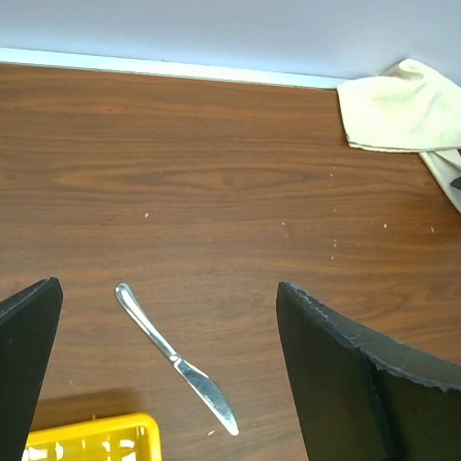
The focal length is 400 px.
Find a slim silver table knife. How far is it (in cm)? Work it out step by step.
Pixel: (195, 377)
Endpoints: (118, 285), (237, 425)
Apparent size = sqrt((237 - 118)**2 + (425 - 285)**2) = 184 px
Real size ~ 22.1 cm
Depth = focal length * real size / apparent size = 400 * 22.1 / 184 = 48.0 cm
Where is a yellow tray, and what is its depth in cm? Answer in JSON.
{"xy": [119, 441], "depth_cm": 44.0}
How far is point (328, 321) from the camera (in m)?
0.10
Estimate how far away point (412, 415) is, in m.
0.06
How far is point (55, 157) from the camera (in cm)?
51.1
